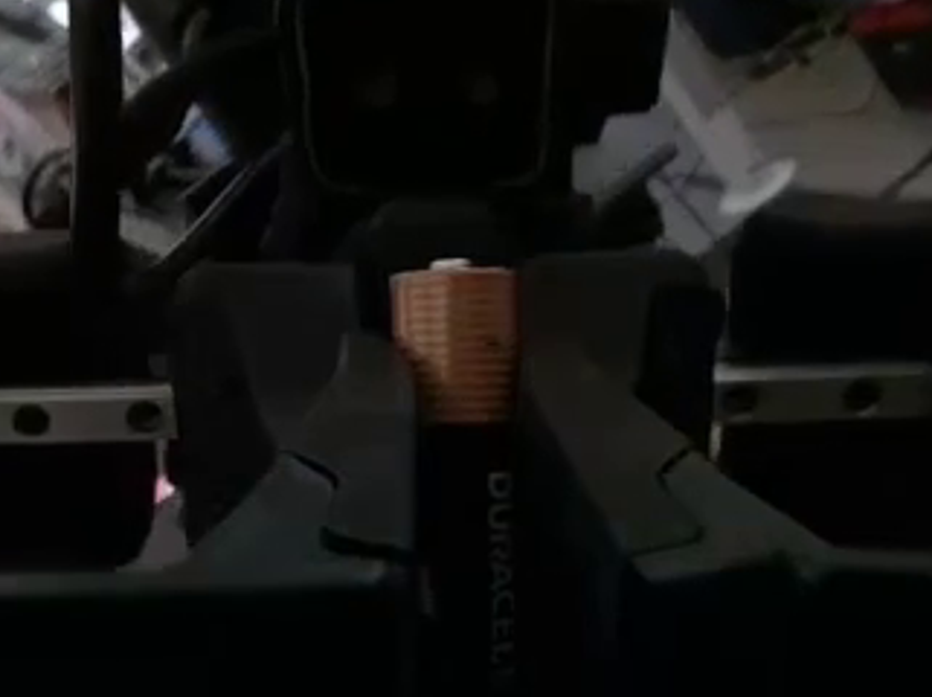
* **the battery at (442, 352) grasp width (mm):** 12
